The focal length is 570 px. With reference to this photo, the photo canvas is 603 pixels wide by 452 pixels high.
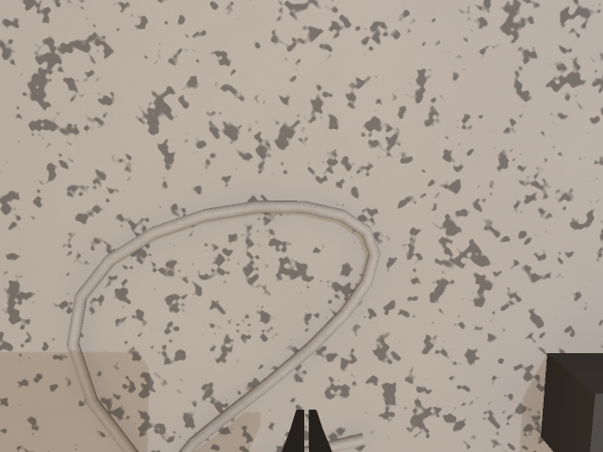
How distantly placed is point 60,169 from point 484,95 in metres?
0.138

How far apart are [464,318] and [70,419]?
140 millimetres

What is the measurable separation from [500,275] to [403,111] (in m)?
0.064

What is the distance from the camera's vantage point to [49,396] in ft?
0.637

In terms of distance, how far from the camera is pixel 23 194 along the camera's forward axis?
0.183 m

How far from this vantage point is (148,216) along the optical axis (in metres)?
0.185

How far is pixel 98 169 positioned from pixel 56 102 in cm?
2.5

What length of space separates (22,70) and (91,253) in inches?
2.43

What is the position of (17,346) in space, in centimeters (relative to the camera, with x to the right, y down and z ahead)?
(-9.6, 4.1, 19.1)

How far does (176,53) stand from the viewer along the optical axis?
0.177m

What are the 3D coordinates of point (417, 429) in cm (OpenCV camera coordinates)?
(4.1, 7.1, 19.9)

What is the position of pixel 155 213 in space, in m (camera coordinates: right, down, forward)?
(-0.048, -0.004, 0.185)

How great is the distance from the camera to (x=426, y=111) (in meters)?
0.182

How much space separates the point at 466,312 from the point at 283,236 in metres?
0.067

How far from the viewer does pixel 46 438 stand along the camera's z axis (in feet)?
0.644

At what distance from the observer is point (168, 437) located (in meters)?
0.197

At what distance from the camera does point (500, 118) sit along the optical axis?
0.600 feet

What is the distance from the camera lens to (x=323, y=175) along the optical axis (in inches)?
7.26
